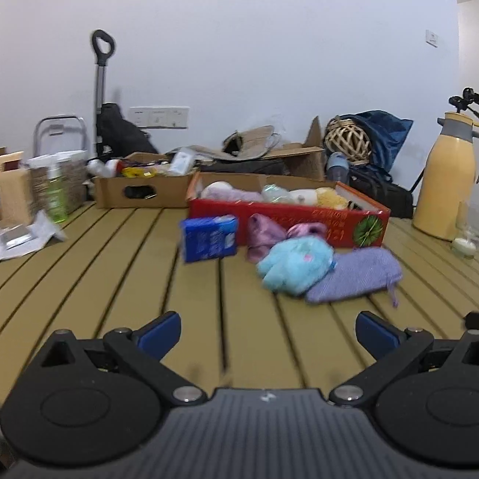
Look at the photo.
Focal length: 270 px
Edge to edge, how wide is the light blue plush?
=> Approx. 8.9cm.
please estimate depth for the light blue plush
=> Approx. 29.5cm.
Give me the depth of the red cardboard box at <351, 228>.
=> Approx. 42.7cm.
